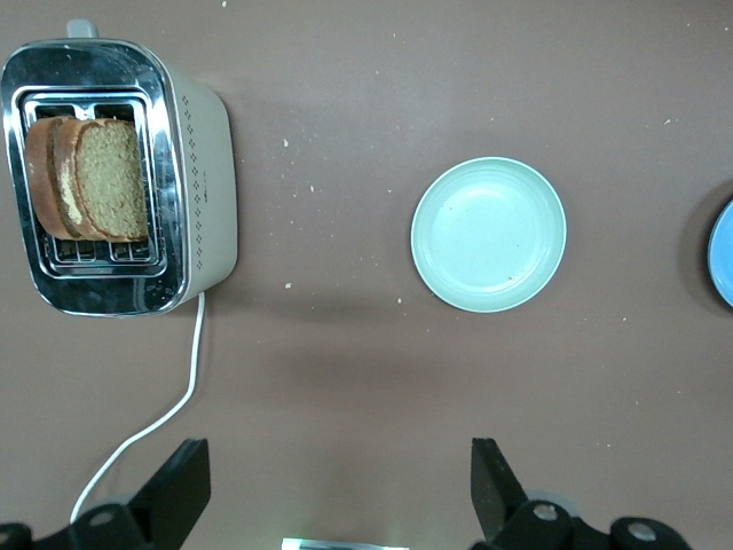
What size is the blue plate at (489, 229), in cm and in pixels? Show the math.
True size ≈ 19.9 cm
Edges: (489, 157), (489, 312)
Size in pixels = 312 − 157 = 155 px
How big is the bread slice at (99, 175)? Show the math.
True size ≈ 10.0 cm
Edges: (93, 119), (106, 240)
Size in pixels = √((106 − 93)² + (240 − 119)²) = 122 px
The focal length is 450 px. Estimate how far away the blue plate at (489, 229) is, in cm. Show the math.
Depth = focal length × true size / size in pixels = 450 × 19.9 / 155 = 57.8 cm
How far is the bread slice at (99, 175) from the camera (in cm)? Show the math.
Depth = focal length × true size / size in pixels = 450 × 10.0 / 122 = 36.9 cm
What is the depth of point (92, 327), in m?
0.608
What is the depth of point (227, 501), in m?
0.660
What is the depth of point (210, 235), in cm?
47.1
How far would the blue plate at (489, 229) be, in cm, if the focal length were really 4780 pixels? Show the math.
Depth = focal length × true size / size in pixels = 4780 × 19.9 / 155 = 613.7 cm
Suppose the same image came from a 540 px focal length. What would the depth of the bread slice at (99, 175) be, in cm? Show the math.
Depth = focal length × true size / size in pixels = 540 × 10.0 / 122 = 44.3 cm
